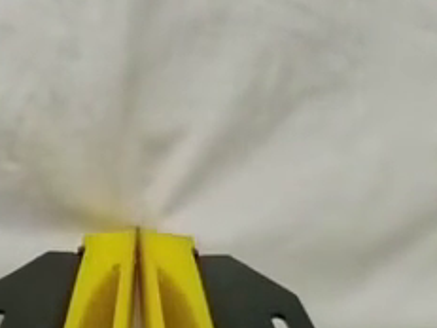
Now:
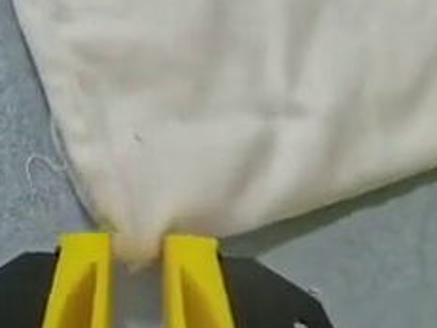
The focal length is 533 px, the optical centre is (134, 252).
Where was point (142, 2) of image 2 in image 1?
[14, 34]
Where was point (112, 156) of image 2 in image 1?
out of view
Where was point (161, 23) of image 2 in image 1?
[25, 70]
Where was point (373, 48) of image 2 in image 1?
[348, 180]
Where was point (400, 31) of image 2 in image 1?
[401, 166]
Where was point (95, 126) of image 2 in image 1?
out of view
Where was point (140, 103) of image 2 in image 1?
out of view
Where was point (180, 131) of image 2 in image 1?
out of view
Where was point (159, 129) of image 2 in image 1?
out of view
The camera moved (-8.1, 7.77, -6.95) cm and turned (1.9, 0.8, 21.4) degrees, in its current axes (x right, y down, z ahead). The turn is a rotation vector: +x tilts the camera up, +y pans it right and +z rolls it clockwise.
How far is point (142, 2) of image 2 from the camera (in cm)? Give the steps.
Same point in image 1: (14, 34)
Lens distortion: too large to triangulate
Depth by eye ≈ 26.8 cm
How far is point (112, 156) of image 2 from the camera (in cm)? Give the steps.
Same point in image 1: out of view, so can't triangulate
Depth by eye ≈ 22.9 cm
